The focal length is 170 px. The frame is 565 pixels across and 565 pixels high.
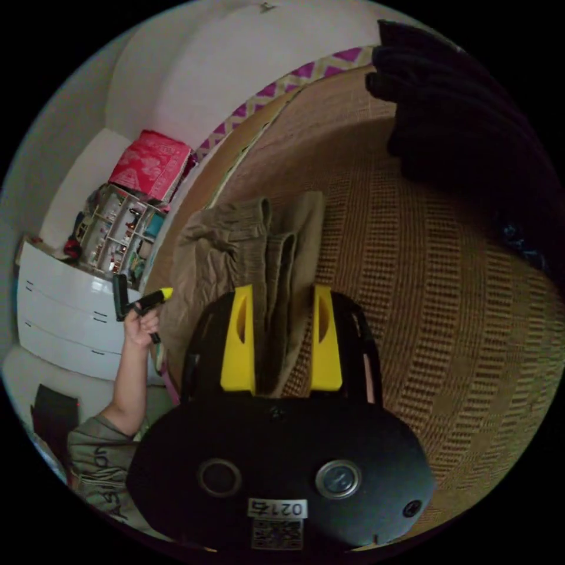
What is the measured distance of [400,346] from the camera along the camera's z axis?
107 millimetres

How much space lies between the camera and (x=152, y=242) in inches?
74.94

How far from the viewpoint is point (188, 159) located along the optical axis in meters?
1.643

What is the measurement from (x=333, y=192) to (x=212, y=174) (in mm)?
820

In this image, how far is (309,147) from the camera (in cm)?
26.2

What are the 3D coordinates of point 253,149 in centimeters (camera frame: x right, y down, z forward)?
(-10.9, -47.5, 45.7)

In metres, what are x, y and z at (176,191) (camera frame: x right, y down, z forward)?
(-1.455, -1.287, 1.755)

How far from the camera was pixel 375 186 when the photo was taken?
15.7cm

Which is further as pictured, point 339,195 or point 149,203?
point 149,203

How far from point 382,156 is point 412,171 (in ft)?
0.200

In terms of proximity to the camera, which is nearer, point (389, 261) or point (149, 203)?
point (389, 261)

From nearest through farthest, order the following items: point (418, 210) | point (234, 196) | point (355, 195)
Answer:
point (418, 210), point (355, 195), point (234, 196)

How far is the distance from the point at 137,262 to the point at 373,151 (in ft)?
9.018

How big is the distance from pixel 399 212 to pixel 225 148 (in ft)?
4.273

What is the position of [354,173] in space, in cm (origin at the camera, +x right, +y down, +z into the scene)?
(9.3, -15.1, 18.0)

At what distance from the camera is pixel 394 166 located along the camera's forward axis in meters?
0.145

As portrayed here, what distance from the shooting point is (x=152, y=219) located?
1.835 metres

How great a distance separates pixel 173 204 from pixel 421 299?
7.951 feet

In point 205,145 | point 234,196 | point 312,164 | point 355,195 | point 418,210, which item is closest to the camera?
point 418,210

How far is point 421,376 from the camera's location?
89 mm

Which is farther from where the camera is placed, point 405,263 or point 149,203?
point 149,203

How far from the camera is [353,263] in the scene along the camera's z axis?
0.152 meters
